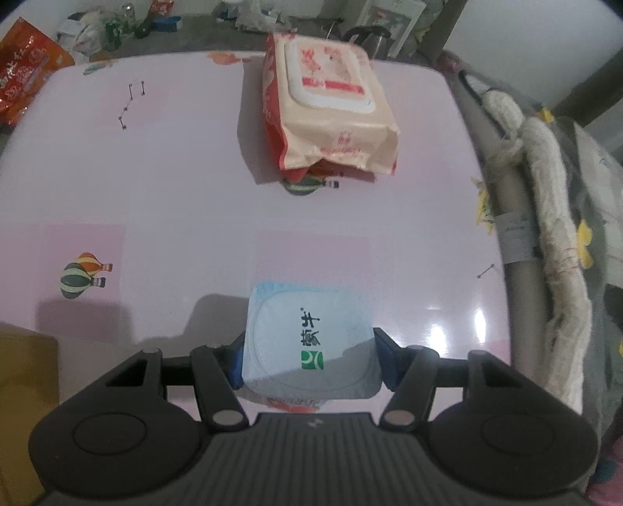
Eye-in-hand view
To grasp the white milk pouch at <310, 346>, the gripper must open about 5.6 cm.
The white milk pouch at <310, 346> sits 11.8 cm from the camera.
